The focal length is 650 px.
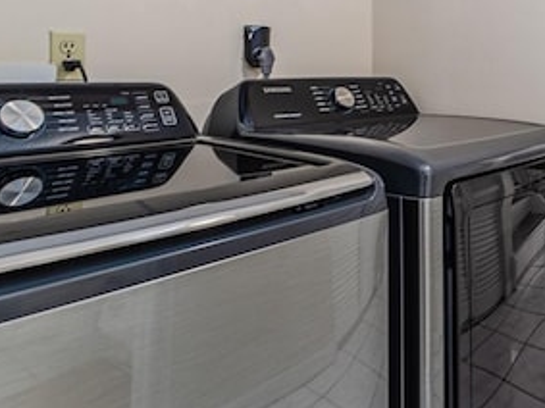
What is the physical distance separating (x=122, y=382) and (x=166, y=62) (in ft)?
3.42

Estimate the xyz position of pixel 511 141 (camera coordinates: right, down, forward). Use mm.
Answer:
(517, -135, 1333)

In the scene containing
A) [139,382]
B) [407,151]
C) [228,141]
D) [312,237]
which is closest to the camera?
[139,382]

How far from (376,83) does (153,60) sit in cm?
63

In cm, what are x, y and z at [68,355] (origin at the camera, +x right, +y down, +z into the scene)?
(-21, 16, 74)

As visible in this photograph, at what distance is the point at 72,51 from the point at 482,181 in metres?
0.93

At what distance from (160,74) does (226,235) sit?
0.88m

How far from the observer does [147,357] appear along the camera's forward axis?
79cm

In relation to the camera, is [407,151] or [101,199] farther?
[407,151]

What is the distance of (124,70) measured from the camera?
1.58 m

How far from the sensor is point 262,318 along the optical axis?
0.91m

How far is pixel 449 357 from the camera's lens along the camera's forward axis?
118 centimetres

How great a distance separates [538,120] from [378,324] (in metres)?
0.90

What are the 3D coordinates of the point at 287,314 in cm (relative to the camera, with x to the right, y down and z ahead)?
(3, 16, 94)

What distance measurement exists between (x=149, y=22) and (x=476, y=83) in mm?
918

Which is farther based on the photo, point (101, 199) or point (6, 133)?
point (6, 133)

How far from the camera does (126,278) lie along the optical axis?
2.56 ft

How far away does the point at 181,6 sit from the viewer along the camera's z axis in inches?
65.7

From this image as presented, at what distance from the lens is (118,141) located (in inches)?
52.9

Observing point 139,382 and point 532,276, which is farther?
point 532,276

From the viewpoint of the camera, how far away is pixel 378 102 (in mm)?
1831

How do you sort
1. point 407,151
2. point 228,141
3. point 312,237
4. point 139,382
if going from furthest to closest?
point 228,141
point 407,151
point 312,237
point 139,382

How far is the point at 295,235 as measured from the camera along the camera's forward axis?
945mm
